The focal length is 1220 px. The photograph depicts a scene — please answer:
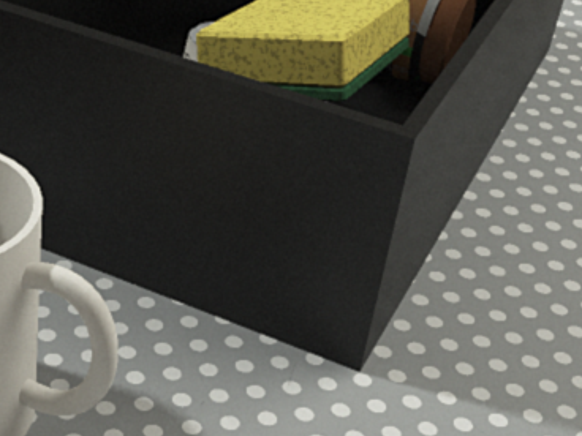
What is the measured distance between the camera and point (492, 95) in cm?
64.8

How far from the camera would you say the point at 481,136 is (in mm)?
663

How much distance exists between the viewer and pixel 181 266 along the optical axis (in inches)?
21.75

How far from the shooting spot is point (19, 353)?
448 mm

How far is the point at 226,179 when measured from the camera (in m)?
0.519

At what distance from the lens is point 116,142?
53.2 centimetres

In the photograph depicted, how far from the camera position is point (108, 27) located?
2.556 feet

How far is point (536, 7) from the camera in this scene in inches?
27.50
